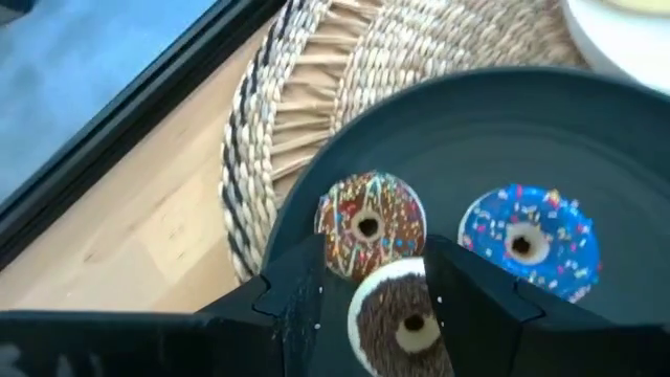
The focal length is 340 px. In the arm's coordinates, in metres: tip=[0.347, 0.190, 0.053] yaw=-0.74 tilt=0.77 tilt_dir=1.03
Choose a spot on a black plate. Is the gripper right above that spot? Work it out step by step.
Black plate: pixel (628, 136)
Spot straight below the gripper: (377, 268)
Gap right in the picture ≈ 0.106 m
Gap up in the picture ≈ 0.049 m
Picture right, in the arm's axes = (cos(yaw), sin(yaw)) = (cos(-0.74), sin(-0.74)) = (0.738, -0.674)
Picture up, in the arm's axes = (-sin(yaw), cos(yaw)) = (0.674, 0.738)
Move = gap right * picture right + gap up * picture up = 0.106 * (0.738, -0.674) + 0.049 * (0.674, 0.738) = (0.111, -0.035) m
Target = tip + move = (0.347, 0.190) + (0.111, -0.035) = (0.458, 0.155) m
Distance to move = sqrt(0.111^2 + (-0.035)^2) = 0.116 m
Lined up (within 0.02 m)? 0.116 >= 0.02, so no
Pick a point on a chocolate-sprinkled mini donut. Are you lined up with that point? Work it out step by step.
Chocolate-sprinkled mini donut: pixel (369, 222)
Spot straight below the gripper: (377, 268)
Gap right in the picture ≈ -0.003 m
Gap up in the picture ≈ 0.019 m
Picture right, in the arm's axes = (cos(yaw), sin(yaw)) = (cos(-0.74), sin(-0.74)) = (0.738, -0.674)
Picture up, in the arm's axes = (-sin(yaw), cos(yaw)) = (0.674, 0.738)
Move = gap right * picture right + gap up * picture up = -0.003 * (0.738, -0.674) + 0.019 * (0.674, 0.738) = (0.011, 0.016) m
Target = tip + move = (0.347, 0.190) + (0.011, 0.016) = (0.358, 0.206) m
Distance to move = sqrt(0.011^2 + 0.016^2) = 0.019 m
Lined up (within 0.02 m)? 0.019 < 0.02, so yes
